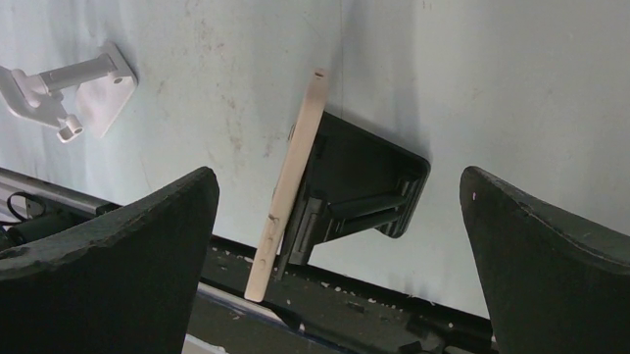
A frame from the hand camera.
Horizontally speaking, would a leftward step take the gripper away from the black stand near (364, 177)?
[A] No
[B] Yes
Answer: B
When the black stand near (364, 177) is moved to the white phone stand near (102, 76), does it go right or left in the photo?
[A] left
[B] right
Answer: A
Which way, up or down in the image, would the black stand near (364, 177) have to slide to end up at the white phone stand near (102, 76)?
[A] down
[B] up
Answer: B
